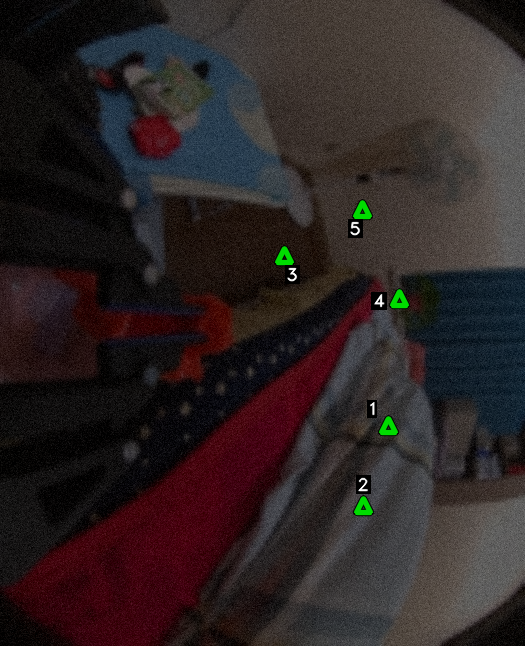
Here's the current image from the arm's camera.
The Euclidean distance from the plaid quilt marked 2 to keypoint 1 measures 0.15 metres.
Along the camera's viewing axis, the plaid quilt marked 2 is 0.20 metres out.
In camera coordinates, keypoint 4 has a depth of 1.36 metres.
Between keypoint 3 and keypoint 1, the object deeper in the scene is keypoint 3.
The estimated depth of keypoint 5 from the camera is 1.31 metres.
